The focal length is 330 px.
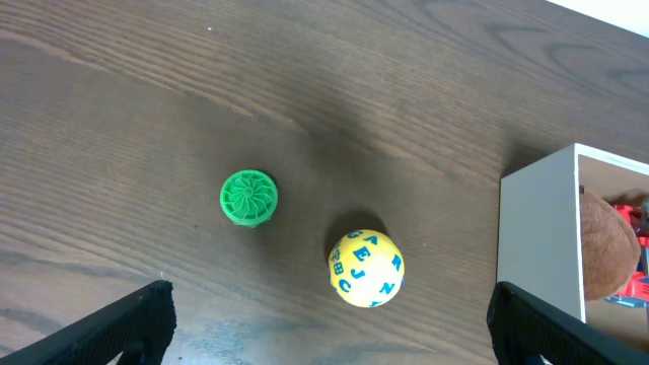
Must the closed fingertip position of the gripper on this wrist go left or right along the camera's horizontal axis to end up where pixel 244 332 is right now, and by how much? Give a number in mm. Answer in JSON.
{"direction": "left", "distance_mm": 71}

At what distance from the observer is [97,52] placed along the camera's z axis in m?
0.35

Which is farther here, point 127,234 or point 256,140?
point 256,140

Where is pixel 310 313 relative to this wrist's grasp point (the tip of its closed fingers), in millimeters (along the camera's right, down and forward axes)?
(-14, 86, 207)

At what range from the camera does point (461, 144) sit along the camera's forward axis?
1.287 ft

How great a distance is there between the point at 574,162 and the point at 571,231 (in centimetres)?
6.3

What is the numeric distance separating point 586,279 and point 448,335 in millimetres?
129

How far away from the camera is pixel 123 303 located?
0.08 m

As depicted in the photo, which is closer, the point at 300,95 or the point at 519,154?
the point at 300,95

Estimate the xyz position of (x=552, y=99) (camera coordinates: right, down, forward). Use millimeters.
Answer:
(305, -113, 442)

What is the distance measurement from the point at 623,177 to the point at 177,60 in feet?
1.55

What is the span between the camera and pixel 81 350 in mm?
66

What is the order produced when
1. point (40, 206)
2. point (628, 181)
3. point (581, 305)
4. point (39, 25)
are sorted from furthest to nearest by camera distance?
point (39, 25) → point (628, 181) → point (40, 206) → point (581, 305)

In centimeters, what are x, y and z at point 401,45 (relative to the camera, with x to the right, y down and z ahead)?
(9.6, -17.9, 42.6)

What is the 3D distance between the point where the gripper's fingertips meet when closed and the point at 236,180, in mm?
228

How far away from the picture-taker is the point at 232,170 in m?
0.33

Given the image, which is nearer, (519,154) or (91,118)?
(91,118)

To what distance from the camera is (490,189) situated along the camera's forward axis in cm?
38.0

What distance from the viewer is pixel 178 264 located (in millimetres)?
296

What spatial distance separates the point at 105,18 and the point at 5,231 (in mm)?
241

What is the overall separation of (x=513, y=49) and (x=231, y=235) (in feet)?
1.48

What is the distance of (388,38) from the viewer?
0.43 m

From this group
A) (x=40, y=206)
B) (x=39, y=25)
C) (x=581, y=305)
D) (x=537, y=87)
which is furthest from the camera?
(x=537, y=87)

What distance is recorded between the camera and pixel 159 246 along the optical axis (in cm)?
29.7

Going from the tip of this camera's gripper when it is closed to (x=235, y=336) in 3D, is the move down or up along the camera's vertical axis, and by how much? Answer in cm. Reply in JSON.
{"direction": "down", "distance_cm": 9.9}

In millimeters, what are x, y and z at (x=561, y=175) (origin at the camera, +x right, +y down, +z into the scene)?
(210, -7, 293)

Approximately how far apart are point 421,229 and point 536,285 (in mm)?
112
